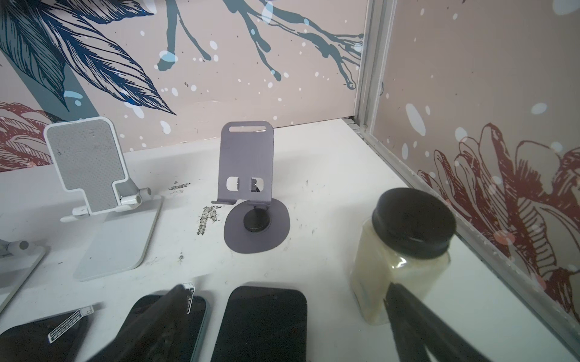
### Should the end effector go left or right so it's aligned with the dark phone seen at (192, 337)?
Going by the photo, left.

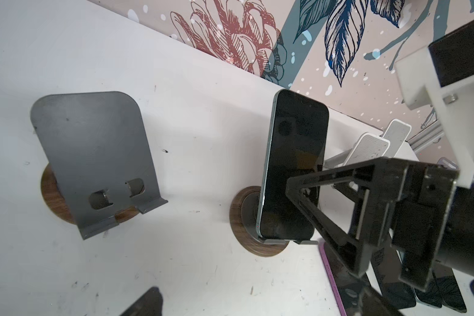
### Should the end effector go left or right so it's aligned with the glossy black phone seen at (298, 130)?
Going by the photo, right.

